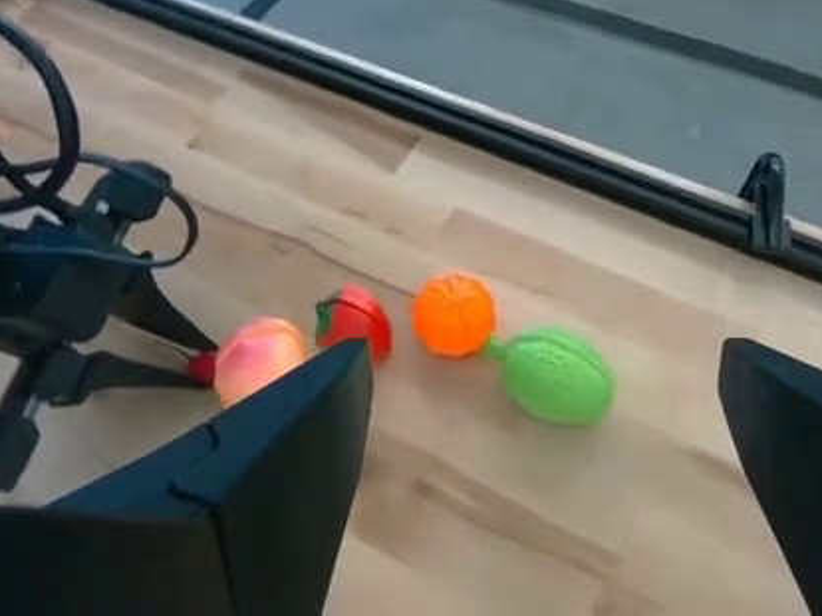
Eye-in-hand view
the green fruit width estimate: 58 millimeters
the green fruit depth: 364 millimeters
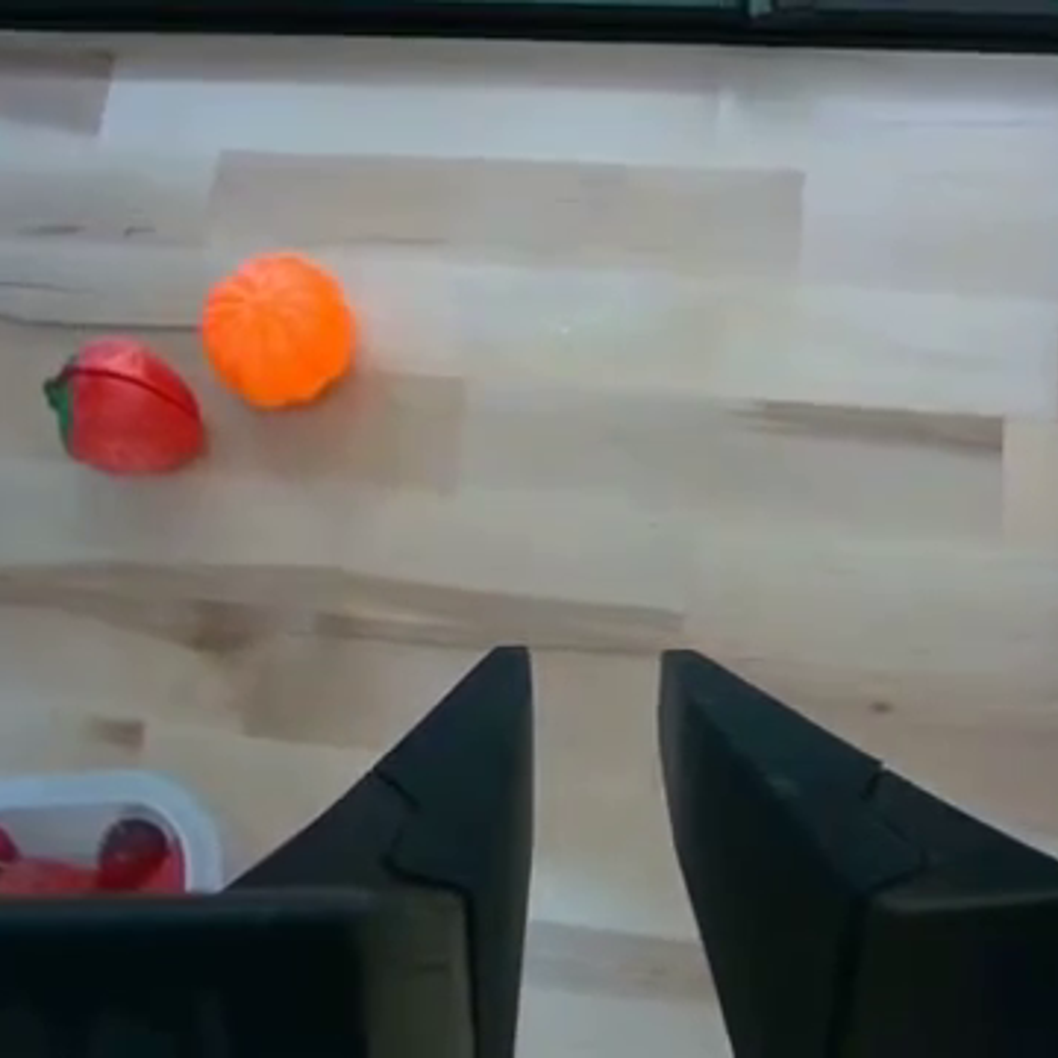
the red fruit at (116, 395) width estimate: 47 millimeters
the ribbed orange pumpkin at (280, 321) depth: 316 millimeters
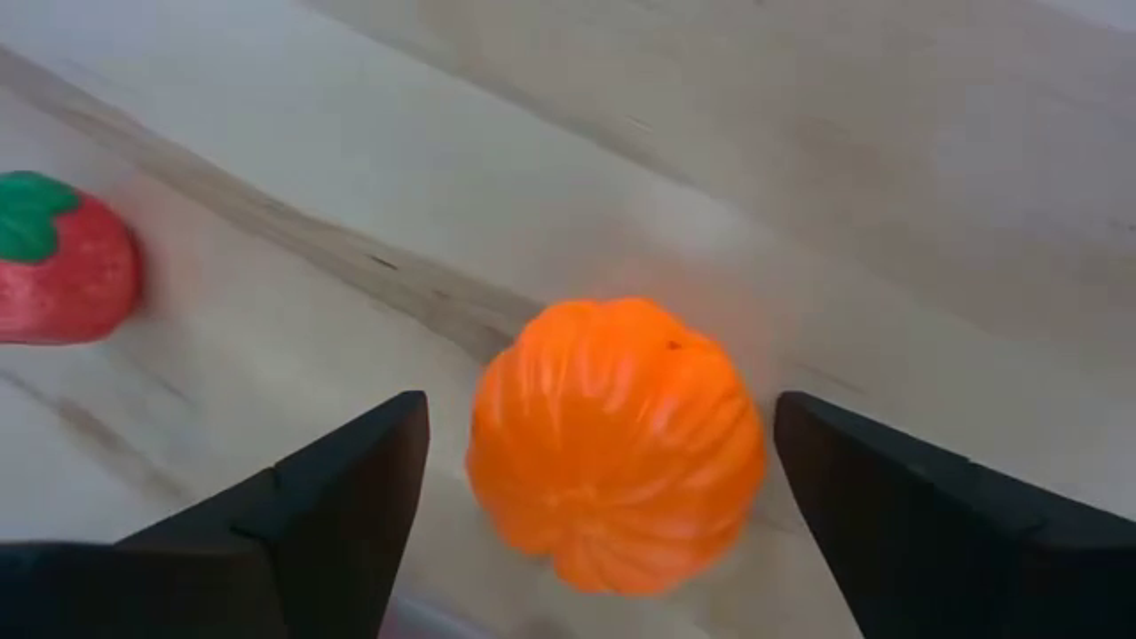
the ribbed orange pumpkin depth: 89 millimeters
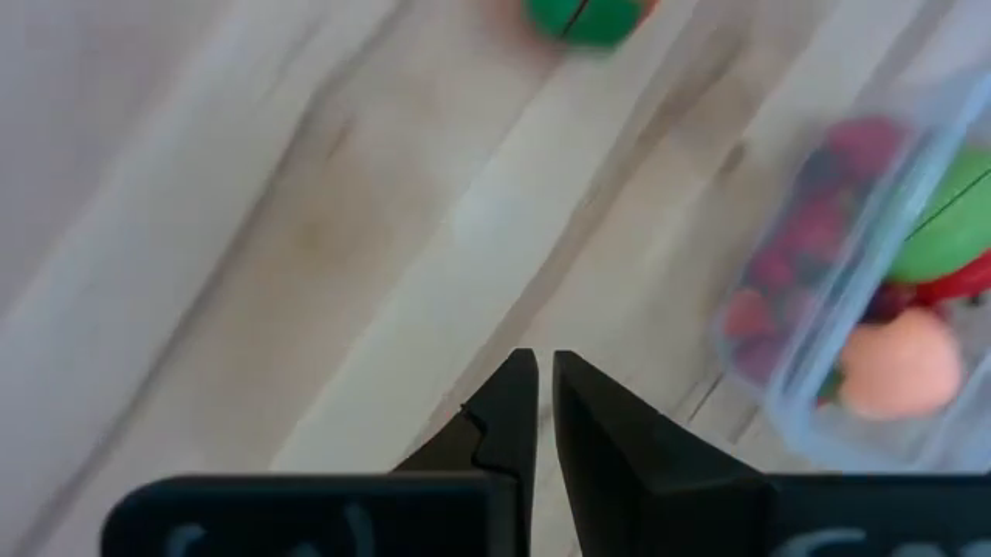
the orange toy fruit at (900, 356) depth: 235 millimeters
